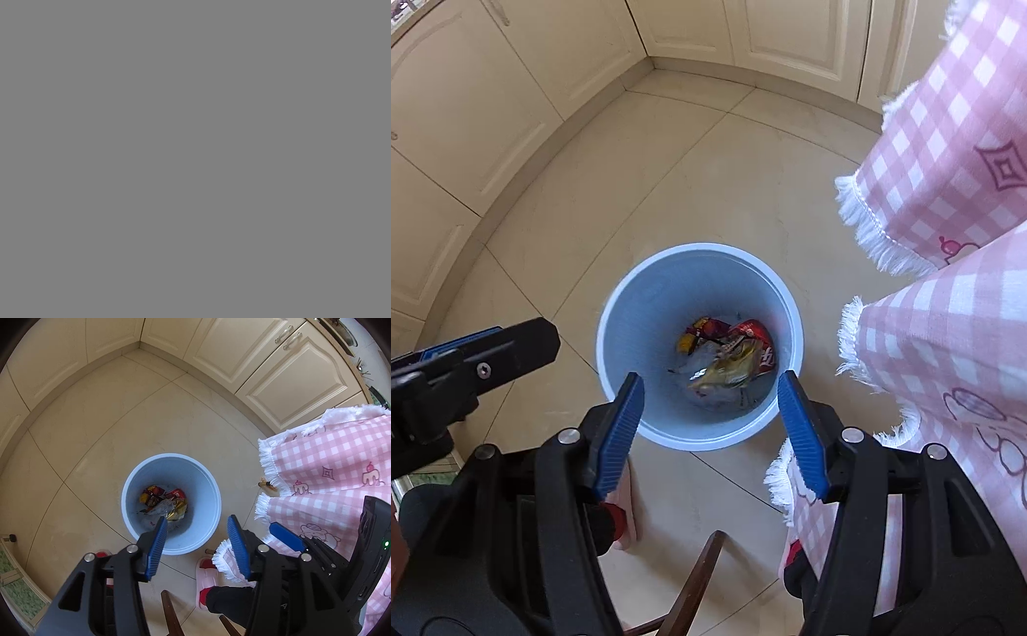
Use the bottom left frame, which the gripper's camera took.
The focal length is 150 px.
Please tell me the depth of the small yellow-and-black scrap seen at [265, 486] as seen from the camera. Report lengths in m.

0.764m

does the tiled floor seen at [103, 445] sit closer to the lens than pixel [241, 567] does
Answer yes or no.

no

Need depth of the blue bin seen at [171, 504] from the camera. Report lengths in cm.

52.7cm

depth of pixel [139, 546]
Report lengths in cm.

7.9cm

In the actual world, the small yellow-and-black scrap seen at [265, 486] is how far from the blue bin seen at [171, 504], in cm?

52.5cm

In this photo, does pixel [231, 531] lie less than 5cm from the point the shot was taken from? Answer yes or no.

no

